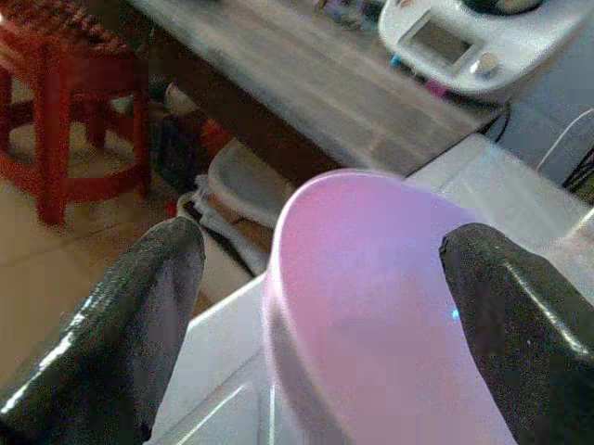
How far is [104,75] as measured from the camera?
0.855 m

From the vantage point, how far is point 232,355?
15.1 centimetres

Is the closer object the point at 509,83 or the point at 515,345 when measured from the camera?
the point at 515,345

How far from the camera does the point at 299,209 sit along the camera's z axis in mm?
137

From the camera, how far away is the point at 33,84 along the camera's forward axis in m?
0.818

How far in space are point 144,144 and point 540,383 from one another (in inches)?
43.40

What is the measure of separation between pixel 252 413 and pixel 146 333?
88 mm

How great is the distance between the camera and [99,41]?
86.4 cm

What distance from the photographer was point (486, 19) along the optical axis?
25.30 inches

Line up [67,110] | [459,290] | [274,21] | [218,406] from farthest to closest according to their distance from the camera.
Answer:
[67,110]
[274,21]
[218,406]
[459,290]

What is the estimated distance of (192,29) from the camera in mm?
440

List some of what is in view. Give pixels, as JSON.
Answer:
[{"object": "bowl", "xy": [371, 288]}]

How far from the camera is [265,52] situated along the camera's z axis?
0.473m

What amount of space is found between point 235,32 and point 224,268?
57.4 centimetres

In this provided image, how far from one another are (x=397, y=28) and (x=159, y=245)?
28.57 inches

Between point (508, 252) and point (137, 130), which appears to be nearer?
point (508, 252)

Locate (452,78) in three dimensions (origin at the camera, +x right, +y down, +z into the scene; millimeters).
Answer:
(266, -236, 636)

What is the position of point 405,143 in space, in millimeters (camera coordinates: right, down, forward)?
(123, -84, 425)
